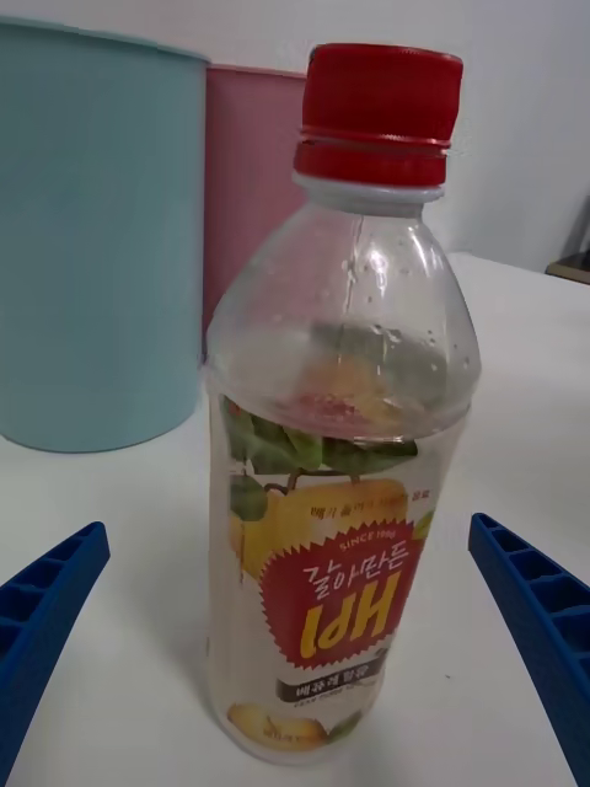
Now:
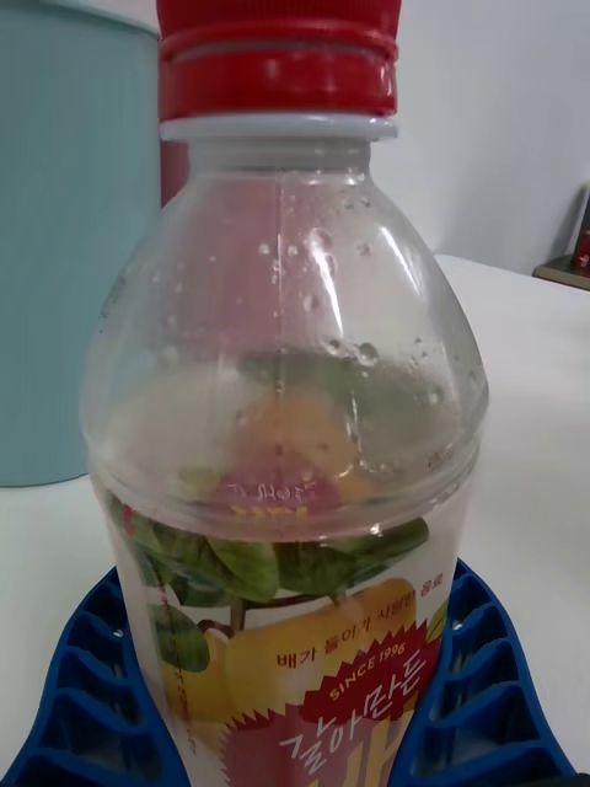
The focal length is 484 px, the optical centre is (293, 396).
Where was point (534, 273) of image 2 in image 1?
[546, 270]
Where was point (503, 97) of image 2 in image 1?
[516, 100]
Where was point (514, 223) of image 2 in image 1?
[527, 221]
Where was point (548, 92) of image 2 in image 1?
[561, 94]
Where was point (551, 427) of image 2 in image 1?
[556, 412]
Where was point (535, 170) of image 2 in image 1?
[548, 169]
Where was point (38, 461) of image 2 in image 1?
[100, 434]
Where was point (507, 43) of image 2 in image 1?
[520, 48]
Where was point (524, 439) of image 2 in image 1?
[531, 423]
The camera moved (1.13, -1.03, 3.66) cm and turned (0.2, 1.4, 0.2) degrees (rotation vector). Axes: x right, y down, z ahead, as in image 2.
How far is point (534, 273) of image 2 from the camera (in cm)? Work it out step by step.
Match in image 1: (546, 270)
Lens distortion: small
Corrected for the turn = (546, 270) rotated by (-0.2, -1.4, -0.2) degrees = (530, 272)
Disparity in x = 530 - 534 = -4 px, too small to triangulate
Estimated depth ~ 142.6 cm
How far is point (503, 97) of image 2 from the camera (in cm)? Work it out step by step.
Match in image 1: (516, 100)
Lens distortion: small
Corrected for the turn = (516, 100) rotated by (-0.2, -1.4, -0.2) degrees = (500, 105)
Disparity in y = 105 - 97 = 8 px, too small to triangulate
Estimated depth ~ 82.0 cm
